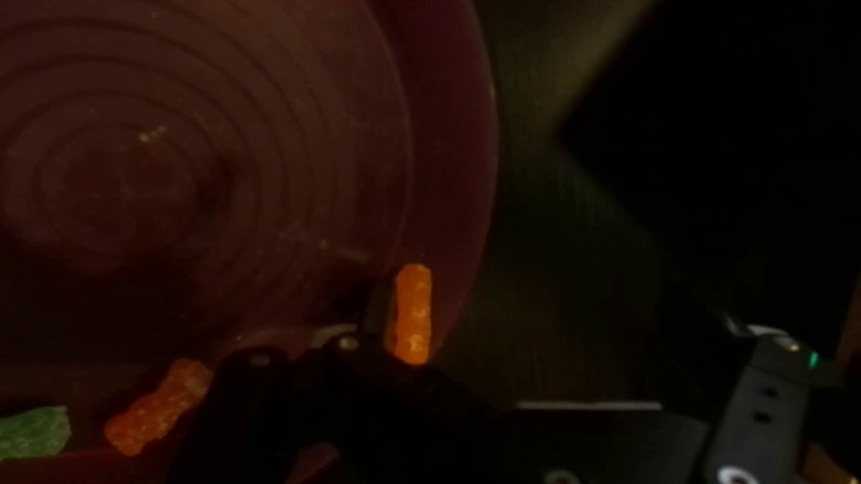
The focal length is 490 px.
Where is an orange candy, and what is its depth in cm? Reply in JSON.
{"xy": [413, 316], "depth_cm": 14.5}
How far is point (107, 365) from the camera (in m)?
0.127
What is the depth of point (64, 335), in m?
0.120
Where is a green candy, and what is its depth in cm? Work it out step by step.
Pixel: (33, 432)
Endpoints: (32, 409), (37, 456)
Span in the image = √((37 - 32)² + (456 - 409)²) = 47 px
Actual span ≈ 1.2 cm
Depth = focal length × actual span / span in the image = 490 × 1.2 / 47 = 12.5 cm
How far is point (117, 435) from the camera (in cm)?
12.7
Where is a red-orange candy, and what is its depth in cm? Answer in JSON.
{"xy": [158, 406], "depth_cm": 13.0}
